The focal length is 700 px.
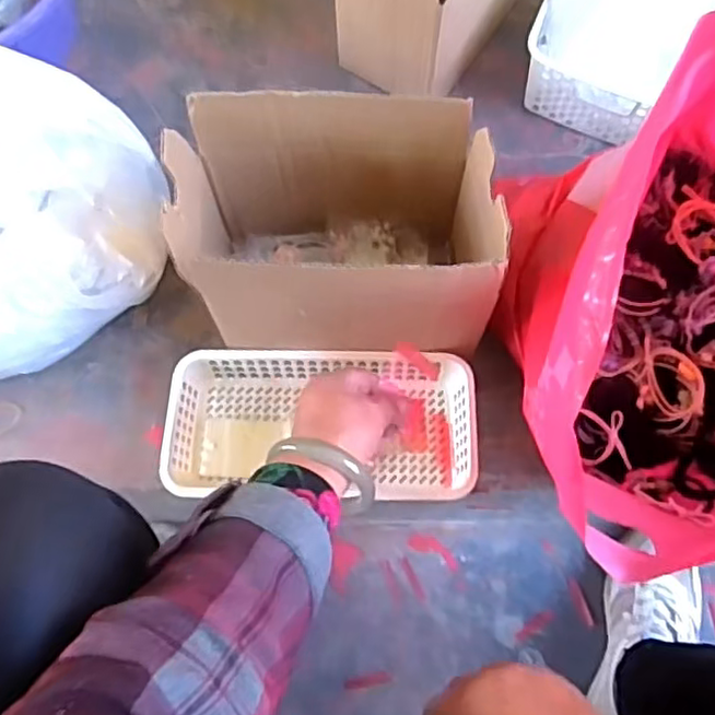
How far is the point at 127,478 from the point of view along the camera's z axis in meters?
0.657

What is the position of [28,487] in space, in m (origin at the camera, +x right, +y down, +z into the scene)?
(-0.176, 0.068, 0.384)

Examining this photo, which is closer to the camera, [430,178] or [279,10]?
[430,178]

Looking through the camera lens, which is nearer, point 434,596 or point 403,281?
point 403,281

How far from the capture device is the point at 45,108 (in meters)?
0.644

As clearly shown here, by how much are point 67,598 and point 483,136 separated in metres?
0.405

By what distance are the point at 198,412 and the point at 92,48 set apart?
0.482 m

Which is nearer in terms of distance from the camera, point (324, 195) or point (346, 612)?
point (324, 195)

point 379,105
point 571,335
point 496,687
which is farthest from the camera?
point 379,105

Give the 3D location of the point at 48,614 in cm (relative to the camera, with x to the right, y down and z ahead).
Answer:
(-15.7, 13.0, 37.0)

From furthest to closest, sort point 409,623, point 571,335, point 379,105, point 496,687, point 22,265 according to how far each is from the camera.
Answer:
point 409,623 > point 22,265 > point 379,105 > point 571,335 > point 496,687

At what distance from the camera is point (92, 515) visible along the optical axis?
0.414m

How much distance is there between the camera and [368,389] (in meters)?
0.530

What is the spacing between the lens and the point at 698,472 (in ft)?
1.865

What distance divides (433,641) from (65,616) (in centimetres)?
49.0

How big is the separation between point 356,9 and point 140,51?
0.917ft

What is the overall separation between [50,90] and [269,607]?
526 millimetres

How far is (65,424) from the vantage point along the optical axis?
2.192 feet

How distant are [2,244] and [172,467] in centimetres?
23.9

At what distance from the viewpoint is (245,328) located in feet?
1.910

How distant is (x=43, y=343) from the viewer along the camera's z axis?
618mm

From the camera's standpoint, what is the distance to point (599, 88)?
696 millimetres

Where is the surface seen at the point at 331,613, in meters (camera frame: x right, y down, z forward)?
(-0.027, 0.275, 0.783)
